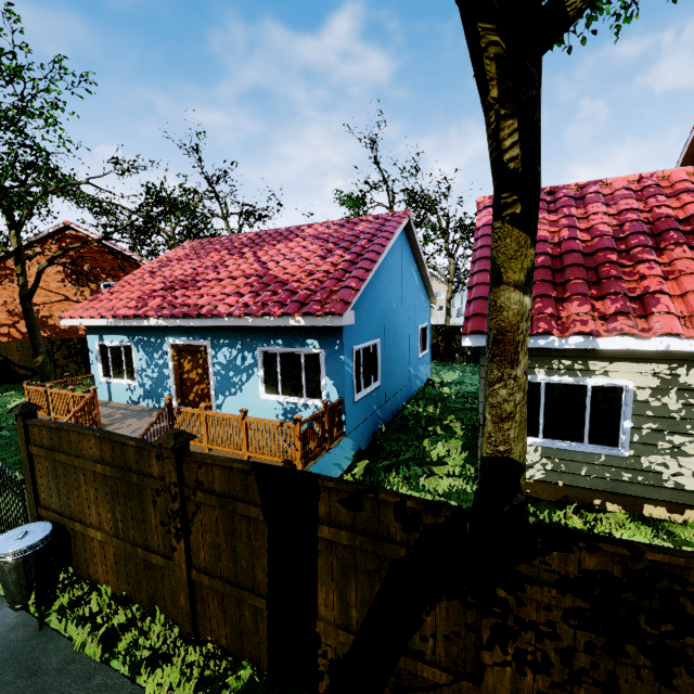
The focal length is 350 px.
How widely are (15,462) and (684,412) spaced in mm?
14856

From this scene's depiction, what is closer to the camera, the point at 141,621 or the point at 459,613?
the point at 459,613

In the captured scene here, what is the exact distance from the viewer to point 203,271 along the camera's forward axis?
11.5 meters

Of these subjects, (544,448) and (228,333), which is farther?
(228,333)

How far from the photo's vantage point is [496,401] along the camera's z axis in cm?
378

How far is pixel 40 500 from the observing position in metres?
5.47

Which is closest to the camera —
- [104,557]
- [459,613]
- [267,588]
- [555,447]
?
[459,613]

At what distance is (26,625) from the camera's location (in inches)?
179

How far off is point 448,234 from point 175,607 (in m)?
28.7

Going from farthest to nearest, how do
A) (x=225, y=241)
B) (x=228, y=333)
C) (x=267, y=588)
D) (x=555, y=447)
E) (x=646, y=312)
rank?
(x=225, y=241), (x=228, y=333), (x=555, y=447), (x=646, y=312), (x=267, y=588)

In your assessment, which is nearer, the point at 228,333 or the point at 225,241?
the point at 228,333

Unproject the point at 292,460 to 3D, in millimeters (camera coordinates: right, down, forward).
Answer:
(-1063, 2200, 6738)

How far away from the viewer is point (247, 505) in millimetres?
3553

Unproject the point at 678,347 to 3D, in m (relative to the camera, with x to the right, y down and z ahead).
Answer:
(5.12, 0.01, 5.36)

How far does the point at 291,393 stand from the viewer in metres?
8.91

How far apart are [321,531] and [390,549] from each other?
0.67 metres

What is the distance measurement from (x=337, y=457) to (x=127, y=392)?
816 cm

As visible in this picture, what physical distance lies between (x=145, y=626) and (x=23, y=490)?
3198 millimetres

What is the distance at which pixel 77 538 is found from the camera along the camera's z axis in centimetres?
514

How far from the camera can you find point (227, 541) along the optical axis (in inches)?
150

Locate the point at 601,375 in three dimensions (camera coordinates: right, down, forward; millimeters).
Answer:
(4560, 515, 6223)

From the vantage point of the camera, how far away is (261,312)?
8.06m

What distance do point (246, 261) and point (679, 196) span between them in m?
10.9
